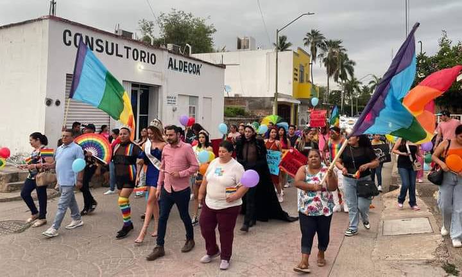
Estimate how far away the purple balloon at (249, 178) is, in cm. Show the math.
Edges: (240, 178), (259, 178)
Physical size ~ 21.0 cm
Size in the image = 259 - 240 = 19 px
Focal length ~ 370 px
Distance = focal length * physical size / size in the image = 370 * 21.0 / 19 = 408.9 cm
